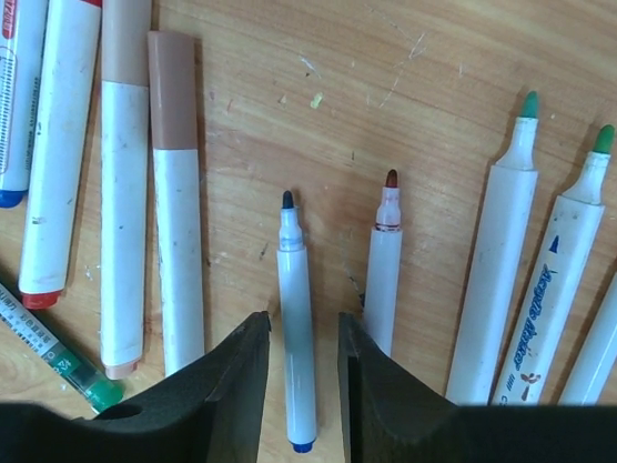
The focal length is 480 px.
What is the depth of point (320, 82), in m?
0.133
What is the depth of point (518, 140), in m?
0.127
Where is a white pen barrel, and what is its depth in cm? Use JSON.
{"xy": [174, 161], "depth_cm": 13.3}
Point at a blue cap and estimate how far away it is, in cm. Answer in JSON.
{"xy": [3, 199], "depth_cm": 14.2}
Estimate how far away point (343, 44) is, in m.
0.129
